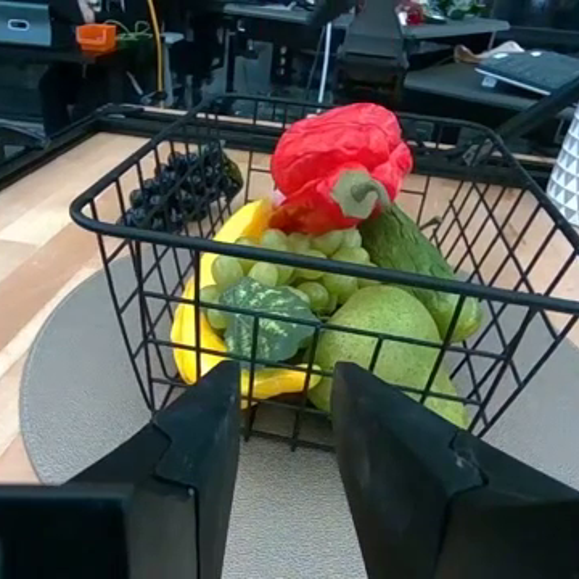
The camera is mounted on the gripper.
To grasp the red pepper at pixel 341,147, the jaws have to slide right.
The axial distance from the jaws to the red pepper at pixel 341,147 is 0.230 m.
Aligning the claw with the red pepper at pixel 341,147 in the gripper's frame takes 0.050 m to the right and 0.032 m up.
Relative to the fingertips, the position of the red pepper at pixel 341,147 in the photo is higher.
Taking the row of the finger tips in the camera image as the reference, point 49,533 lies below it.
